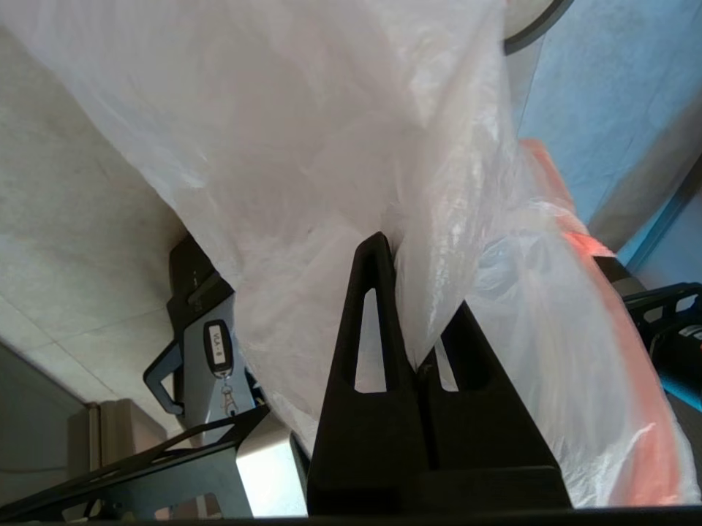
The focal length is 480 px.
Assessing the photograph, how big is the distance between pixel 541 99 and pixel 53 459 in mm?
1098

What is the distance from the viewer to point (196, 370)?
55.9cm

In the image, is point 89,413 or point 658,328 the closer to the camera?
point 658,328

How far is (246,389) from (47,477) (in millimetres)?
651

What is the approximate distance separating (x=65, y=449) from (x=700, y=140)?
4.755 ft

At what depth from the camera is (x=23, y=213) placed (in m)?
0.632

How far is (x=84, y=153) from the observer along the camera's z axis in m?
0.608

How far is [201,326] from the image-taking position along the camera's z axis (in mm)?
541

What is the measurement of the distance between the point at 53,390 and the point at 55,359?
0.089 meters

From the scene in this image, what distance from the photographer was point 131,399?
3.345ft

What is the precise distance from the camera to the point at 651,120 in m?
0.908

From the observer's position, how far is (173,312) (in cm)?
61.2

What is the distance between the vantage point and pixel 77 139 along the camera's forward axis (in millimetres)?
594

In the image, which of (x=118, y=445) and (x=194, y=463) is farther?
(x=118, y=445)

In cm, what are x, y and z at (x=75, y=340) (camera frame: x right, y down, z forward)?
(-48.3, 13.7, 83.5)

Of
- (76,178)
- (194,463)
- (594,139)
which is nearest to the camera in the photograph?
(194,463)

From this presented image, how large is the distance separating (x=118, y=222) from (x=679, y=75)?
0.973m

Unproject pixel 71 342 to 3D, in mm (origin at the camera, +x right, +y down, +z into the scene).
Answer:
(-491, 139, 834)

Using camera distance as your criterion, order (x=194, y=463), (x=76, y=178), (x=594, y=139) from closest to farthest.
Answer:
(x=194, y=463) → (x=76, y=178) → (x=594, y=139)

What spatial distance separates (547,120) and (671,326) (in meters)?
0.449

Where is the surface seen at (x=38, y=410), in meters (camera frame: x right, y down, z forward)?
(-0.579, 0.274, 0.878)

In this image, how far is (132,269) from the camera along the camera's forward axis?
30.07 inches

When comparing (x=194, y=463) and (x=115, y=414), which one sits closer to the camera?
(x=194, y=463)
